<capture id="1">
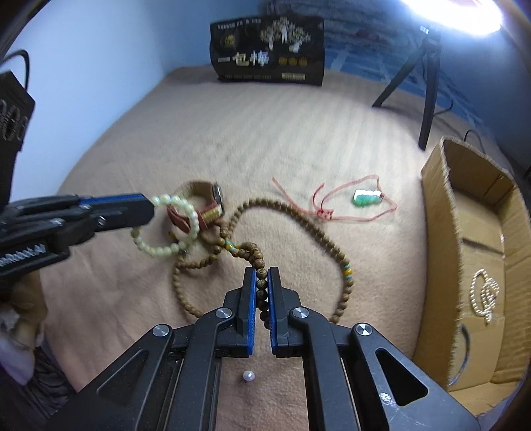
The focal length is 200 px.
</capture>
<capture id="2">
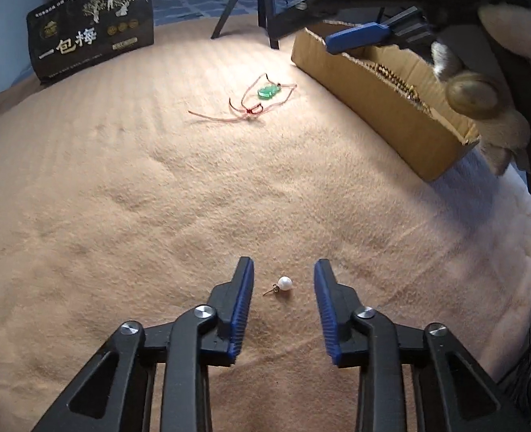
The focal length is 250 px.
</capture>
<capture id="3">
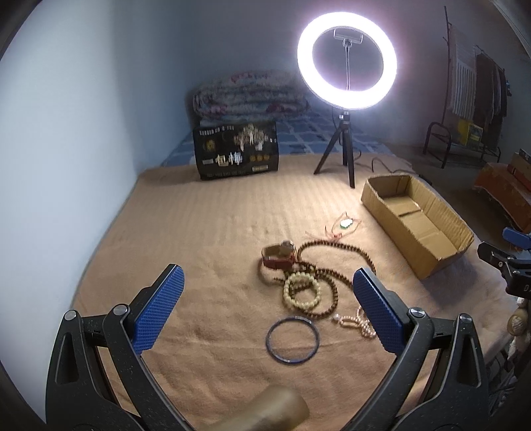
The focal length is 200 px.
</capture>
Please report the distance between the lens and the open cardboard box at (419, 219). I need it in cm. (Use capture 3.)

About 38.9cm.

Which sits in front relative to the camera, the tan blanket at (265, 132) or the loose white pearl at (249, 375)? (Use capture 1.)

The loose white pearl.

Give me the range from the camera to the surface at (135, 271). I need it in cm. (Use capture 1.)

17.6cm, roughly.

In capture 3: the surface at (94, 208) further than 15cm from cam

Yes

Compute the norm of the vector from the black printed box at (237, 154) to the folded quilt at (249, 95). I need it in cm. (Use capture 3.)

It comes to 73.4cm.

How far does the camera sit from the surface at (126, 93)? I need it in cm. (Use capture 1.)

Somewhere near 38.1cm.

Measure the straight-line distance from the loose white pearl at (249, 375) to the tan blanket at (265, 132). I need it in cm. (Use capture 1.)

My estimate is 27.0cm.

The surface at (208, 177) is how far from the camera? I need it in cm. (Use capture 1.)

Roughly 22.5cm from the viewpoint.

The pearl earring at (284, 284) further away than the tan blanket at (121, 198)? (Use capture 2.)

No

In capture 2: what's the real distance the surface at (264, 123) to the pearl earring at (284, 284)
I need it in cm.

That's roughly 15.1cm.

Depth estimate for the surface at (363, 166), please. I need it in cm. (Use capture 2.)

Close to 20.8cm.

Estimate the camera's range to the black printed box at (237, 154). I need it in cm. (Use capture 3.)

Somewhere near 55.3cm.

